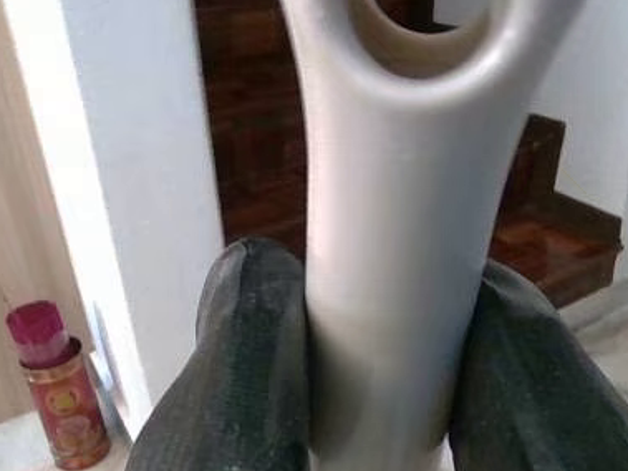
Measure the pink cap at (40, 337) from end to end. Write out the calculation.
True size ≈ 9.0 cm
Opposite edges: (28, 306), (50, 361)
Size in pixels = √((50 - 28)² + (361 - 306)²) = 59 px
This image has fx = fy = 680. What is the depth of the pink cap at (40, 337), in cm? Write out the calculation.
Depth = focal length × true size / size in pixels = 680 × 9.0 / 59 = 103.7 cm
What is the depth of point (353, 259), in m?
0.070
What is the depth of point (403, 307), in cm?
7.2
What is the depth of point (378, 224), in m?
0.067
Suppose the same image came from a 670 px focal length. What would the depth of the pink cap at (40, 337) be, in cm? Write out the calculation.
Depth = focal length × true size / size in pixels = 670 × 9.0 / 59 = 102.2 cm
